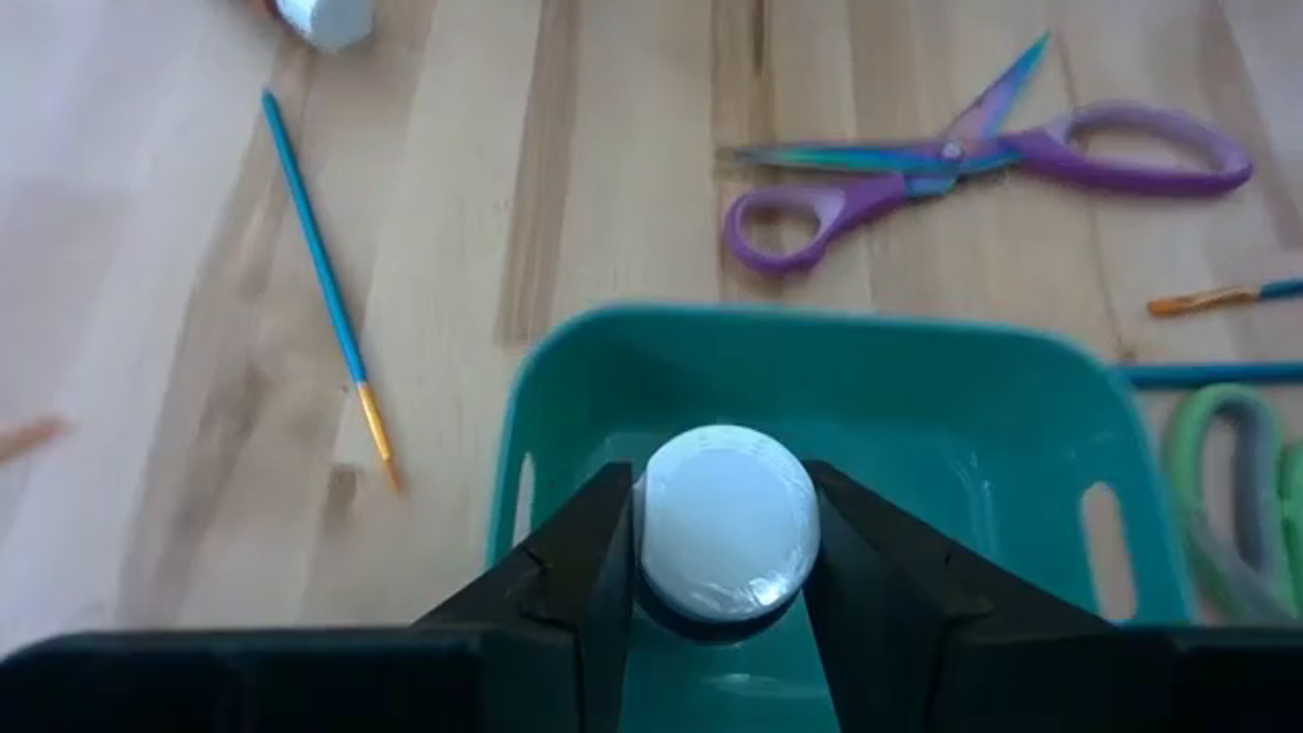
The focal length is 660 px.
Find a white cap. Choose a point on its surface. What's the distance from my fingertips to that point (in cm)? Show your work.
Where the fingertips would meet: pixel (718, 488), depth ≈ 11.0 cm
White cap: pixel (725, 505), depth ≈ 8.9 cm
Ahead = object depth − fingertip depth = 8.9 − 11.0 = -2.1 cm
Right of the fingertips ≈ -0.1 cm
Down from the fingertips ≈ -0.1 cm
Total distance = √(ahead² + right² + down²) = √((-2.1)² + (-0.1)² + (-0.1)²) = 2.1 cm
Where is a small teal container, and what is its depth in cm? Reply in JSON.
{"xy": [970, 416], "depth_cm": 19.9}
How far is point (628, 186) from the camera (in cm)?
24.7
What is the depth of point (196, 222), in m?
0.230
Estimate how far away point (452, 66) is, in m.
0.263
